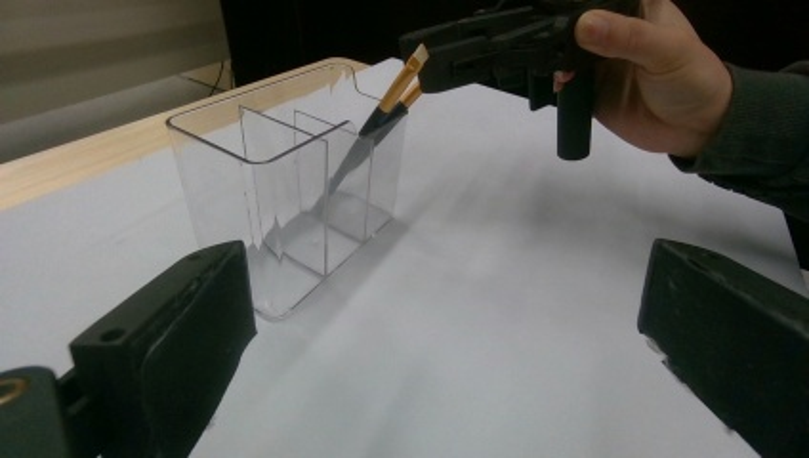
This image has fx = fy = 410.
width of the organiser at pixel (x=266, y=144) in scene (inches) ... 5.1
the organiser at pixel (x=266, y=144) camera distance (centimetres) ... 22.5
